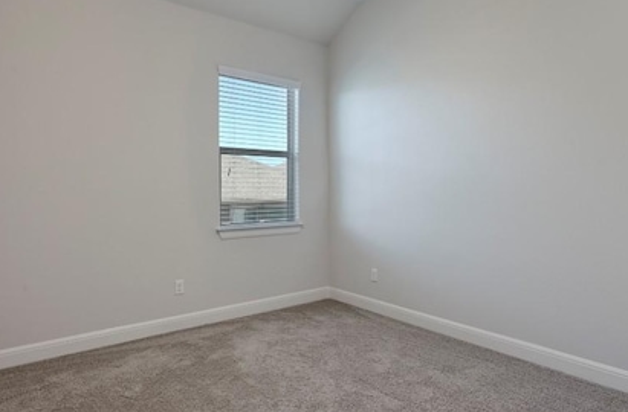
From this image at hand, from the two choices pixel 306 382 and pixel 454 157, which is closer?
pixel 306 382

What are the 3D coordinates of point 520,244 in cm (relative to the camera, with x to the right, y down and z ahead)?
(139, 26, 293)

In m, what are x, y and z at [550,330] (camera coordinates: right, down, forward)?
(1.51, 0.79, 2.79)

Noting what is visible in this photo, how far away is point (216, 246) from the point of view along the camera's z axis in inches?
146

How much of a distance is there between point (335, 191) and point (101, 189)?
221 cm

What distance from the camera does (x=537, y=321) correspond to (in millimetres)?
2859

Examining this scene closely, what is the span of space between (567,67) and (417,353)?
2.10 metres

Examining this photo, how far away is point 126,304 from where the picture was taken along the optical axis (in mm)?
3228

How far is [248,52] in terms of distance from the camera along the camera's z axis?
384 cm

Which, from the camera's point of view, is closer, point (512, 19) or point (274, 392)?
point (274, 392)

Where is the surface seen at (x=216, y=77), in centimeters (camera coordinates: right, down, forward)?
(-85, -113, 363)

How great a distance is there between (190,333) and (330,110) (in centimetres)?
250

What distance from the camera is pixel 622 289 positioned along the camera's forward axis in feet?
8.08

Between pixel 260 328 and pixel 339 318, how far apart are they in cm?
73

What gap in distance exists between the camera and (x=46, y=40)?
9.20 feet

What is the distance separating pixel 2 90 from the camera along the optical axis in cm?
267

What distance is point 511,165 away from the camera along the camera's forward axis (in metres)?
2.95

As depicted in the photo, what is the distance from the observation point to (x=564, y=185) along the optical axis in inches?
106

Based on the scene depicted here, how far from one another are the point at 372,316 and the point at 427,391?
1398mm

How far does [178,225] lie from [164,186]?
0.33 m

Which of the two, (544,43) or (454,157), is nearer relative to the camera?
(544,43)
